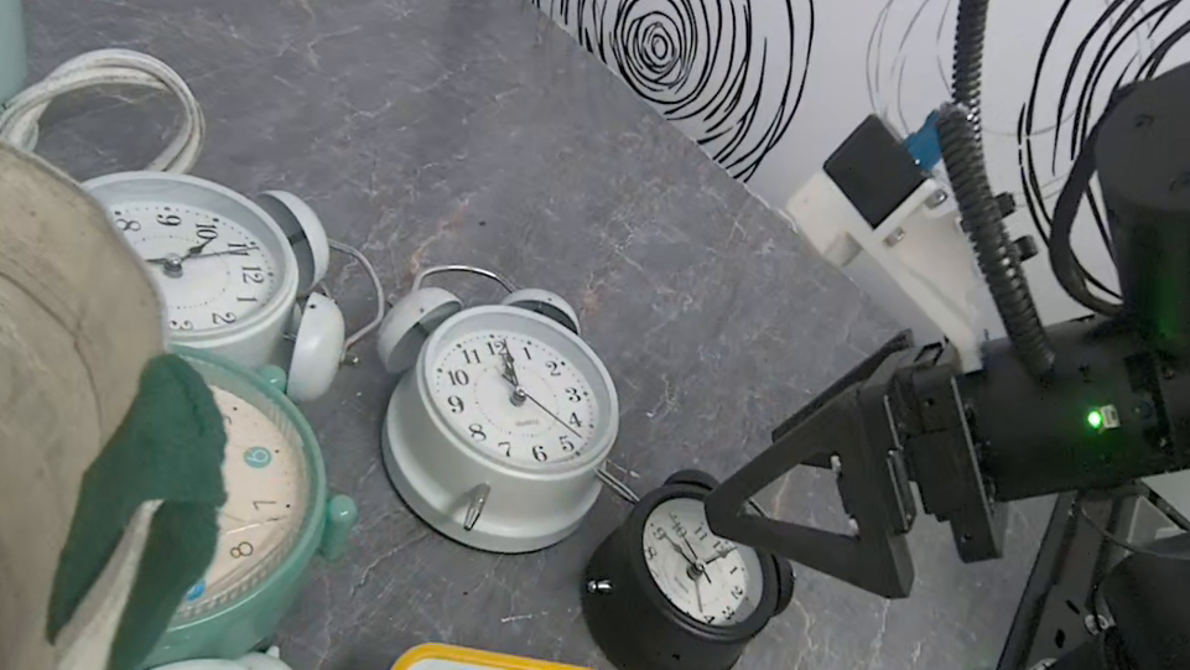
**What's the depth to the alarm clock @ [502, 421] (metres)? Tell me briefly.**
The camera sees the alarm clock @ [502, 421] at a depth of 0.402 m.

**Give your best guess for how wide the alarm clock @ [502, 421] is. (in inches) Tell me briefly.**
The alarm clock @ [502, 421] has a width of 4.5 in.

